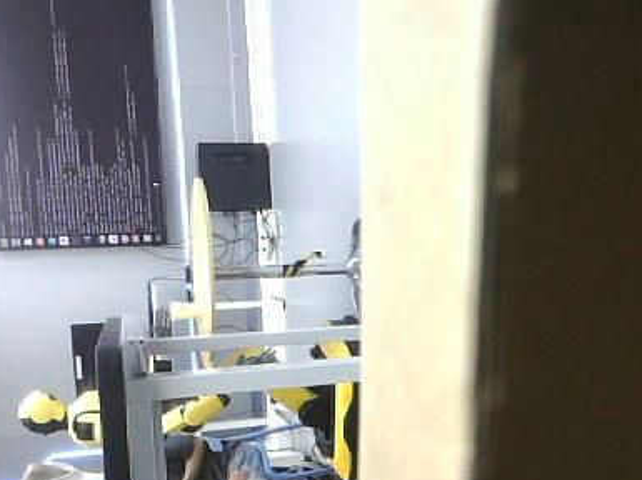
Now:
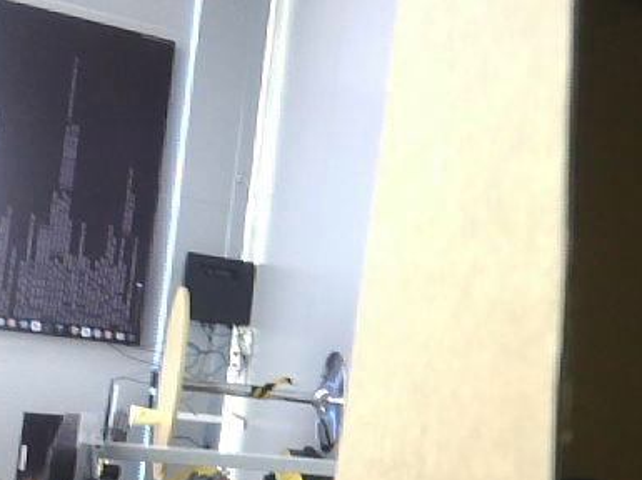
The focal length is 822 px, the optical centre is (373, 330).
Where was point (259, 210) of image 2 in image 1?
[261, 88]
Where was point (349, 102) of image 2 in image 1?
out of view
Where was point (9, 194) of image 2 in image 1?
[10, 113]
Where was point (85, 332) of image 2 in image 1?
[113, 239]
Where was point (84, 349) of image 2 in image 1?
[115, 256]
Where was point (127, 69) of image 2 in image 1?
out of view
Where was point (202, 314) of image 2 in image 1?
[223, 203]
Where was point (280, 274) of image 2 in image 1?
[293, 151]
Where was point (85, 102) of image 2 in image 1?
[64, 1]
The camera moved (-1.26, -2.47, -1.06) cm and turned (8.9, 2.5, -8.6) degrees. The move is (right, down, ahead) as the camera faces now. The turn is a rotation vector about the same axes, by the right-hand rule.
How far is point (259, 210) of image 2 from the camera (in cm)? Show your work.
Same point in image 1: (261, 88)
Lens distortion: small
Without the rotation = (261, 88) rotated by (-8.9, -2.5, 8.6) degrees = (256, 204)
Parallax in y = 204 − 210 = -6 px, too small to triangulate
Depth by eye ≈ 459.8 cm
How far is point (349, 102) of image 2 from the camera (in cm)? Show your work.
Same point in image 1: out of view, so can't triangulate
Depth by eye ≈ 356.7 cm
